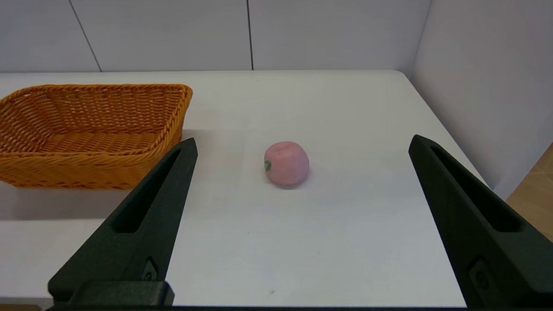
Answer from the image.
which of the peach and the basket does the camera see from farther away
basket

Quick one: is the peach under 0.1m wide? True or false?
True

